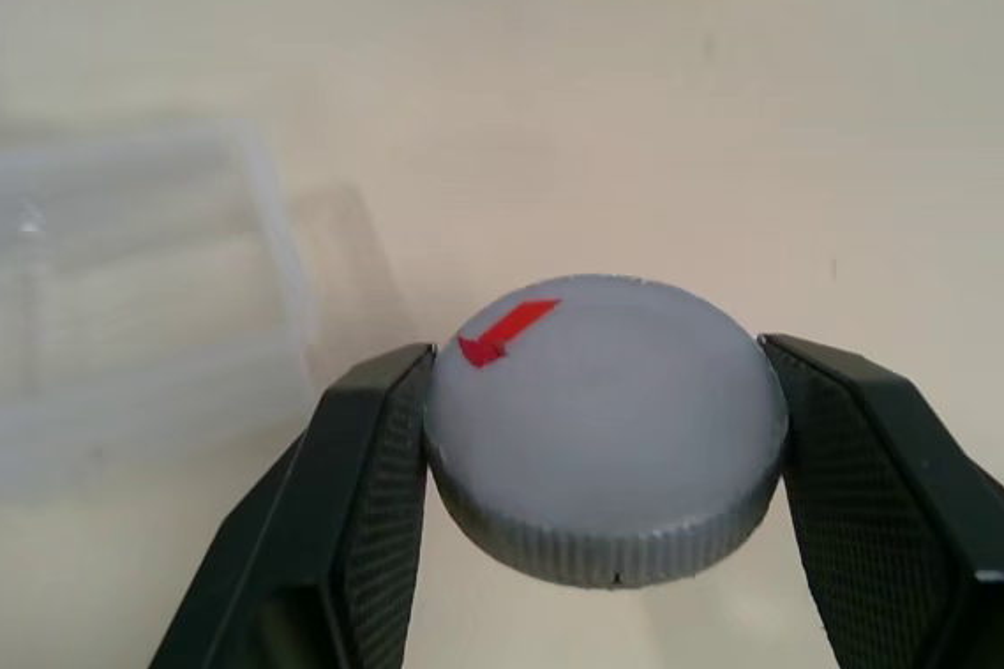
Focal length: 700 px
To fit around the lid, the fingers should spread 4.7 centimeters.
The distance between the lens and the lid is 8.6 centimeters.
